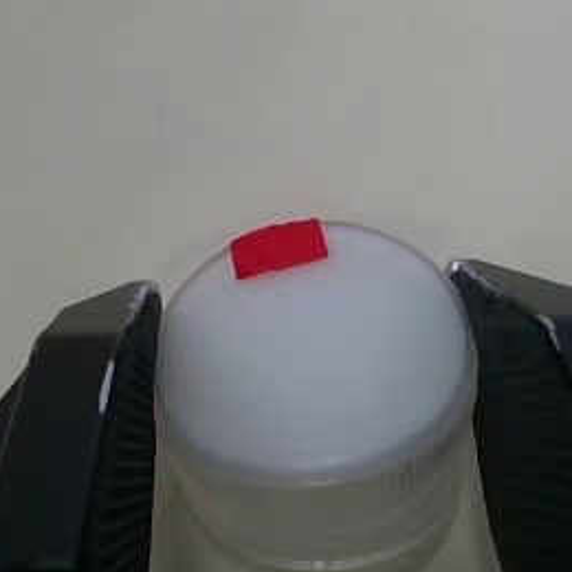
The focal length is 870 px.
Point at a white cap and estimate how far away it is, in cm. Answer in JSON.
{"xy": [317, 355], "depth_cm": 8.6}
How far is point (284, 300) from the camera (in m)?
0.092
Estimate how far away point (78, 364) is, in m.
0.076
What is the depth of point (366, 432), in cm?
8.1
